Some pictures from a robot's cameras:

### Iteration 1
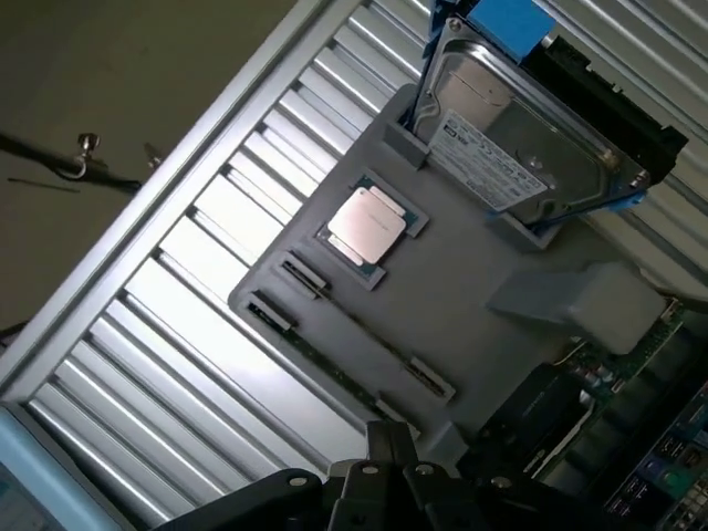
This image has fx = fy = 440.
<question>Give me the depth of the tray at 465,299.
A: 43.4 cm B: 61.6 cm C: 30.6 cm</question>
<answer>C: 30.6 cm</answer>
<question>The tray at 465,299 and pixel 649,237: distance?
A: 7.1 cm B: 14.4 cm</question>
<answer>B: 14.4 cm</answer>
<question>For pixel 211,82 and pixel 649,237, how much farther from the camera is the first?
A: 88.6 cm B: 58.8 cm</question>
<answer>A: 88.6 cm</answer>

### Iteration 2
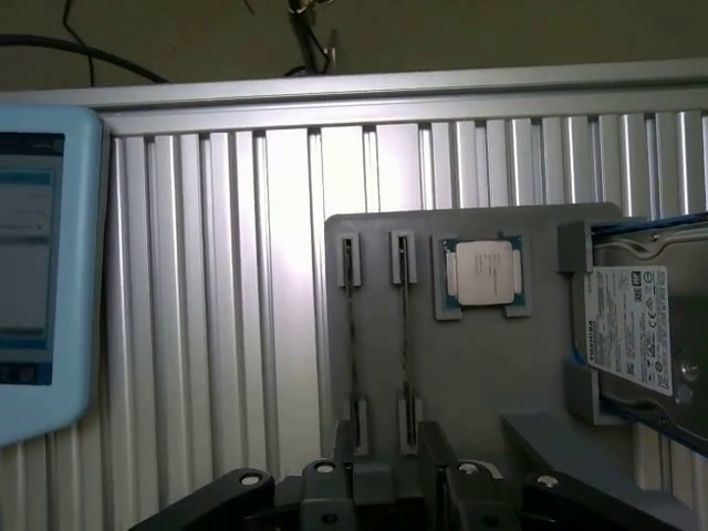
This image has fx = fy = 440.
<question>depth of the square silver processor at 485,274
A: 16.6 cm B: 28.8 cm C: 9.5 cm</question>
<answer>B: 28.8 cm</answer>

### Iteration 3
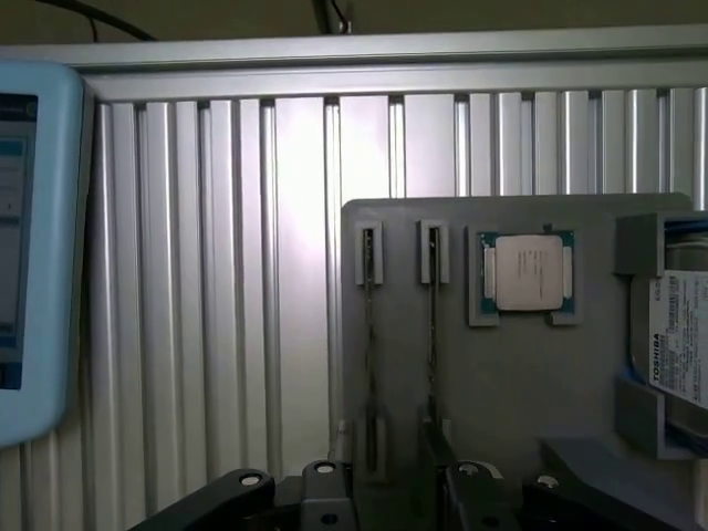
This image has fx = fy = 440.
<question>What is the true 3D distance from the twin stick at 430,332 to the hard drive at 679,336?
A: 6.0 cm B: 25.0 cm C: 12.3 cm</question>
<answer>C: 12.3 cm</answer>
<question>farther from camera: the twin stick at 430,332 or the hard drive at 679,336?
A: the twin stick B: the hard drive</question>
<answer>A: the twin stick</answer>
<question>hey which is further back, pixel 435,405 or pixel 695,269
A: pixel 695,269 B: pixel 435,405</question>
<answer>B: pixel 435,405</answer>
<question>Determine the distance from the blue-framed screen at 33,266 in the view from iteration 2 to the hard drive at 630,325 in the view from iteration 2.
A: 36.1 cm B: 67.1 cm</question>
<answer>A: 36.1 cm</answer>
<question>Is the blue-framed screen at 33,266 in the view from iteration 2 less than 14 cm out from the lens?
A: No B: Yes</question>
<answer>A: No</answer>
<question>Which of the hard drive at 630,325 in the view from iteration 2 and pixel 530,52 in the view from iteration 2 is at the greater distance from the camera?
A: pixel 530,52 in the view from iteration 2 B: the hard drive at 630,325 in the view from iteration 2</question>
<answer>A: pixel 530,52 in the view from iteration 2</answer>
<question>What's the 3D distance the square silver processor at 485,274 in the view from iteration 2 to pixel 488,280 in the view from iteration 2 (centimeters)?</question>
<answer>0.4 cm</answer>
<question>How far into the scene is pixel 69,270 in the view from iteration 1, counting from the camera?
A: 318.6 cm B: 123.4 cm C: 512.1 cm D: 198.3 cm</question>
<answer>B: 123.4 cm</answer>
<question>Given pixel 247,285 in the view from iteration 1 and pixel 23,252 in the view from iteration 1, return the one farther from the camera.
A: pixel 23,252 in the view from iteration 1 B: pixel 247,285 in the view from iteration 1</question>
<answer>A: pixel 23,252 in the view from iteration 1</answer>
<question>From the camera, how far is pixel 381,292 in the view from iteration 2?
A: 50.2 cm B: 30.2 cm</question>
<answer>B: 30.2 cm</answer>
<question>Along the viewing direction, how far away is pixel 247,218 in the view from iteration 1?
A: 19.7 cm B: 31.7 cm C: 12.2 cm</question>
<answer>B: 31.7 cm</answer>
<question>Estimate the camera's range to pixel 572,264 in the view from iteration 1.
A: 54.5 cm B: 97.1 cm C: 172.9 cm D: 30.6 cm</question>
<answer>D: 30.6 cm</answer>
